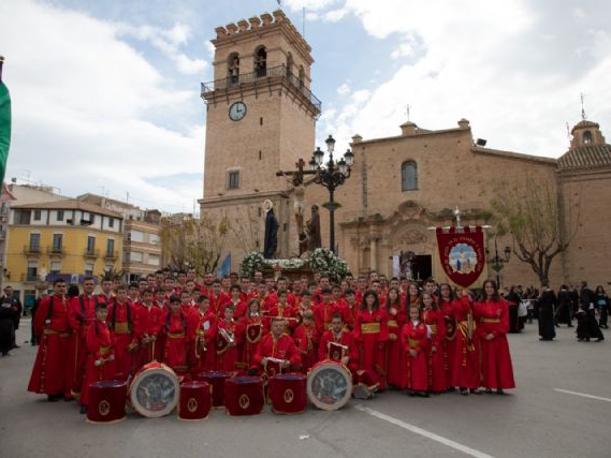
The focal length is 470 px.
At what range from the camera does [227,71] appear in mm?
37054

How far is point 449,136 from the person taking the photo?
29216 mm

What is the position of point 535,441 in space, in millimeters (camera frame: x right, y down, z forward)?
(2499, 2312, 5022)

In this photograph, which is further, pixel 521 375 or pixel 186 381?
pixel 521 375

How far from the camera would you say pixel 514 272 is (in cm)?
2642

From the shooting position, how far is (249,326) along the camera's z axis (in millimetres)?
7986

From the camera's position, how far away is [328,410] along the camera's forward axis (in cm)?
640

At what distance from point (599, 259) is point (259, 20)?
28.9 meters

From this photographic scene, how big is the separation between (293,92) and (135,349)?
31.0 meters

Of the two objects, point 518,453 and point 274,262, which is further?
point 274,262

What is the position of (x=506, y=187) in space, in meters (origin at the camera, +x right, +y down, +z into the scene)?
(11.76, -2.45, 27.08)

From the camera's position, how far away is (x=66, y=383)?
7.39m

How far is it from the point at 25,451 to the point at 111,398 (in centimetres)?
110

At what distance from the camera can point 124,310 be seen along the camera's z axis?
7.44 m

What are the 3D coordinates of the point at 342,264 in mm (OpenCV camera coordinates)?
(1240, 1200, 15836)

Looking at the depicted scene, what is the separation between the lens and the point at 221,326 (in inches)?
306

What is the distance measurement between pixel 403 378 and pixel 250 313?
277cm

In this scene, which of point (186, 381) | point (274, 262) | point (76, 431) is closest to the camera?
point (76, 431)

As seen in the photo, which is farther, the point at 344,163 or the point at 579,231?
the point at 579,231

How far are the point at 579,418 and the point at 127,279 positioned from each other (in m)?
51.0

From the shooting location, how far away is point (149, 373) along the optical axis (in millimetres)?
6112

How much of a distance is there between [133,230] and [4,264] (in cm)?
1269

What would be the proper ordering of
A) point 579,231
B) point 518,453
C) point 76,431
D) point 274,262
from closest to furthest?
point 518,453
point 76,431
point 274,262
point 579,231
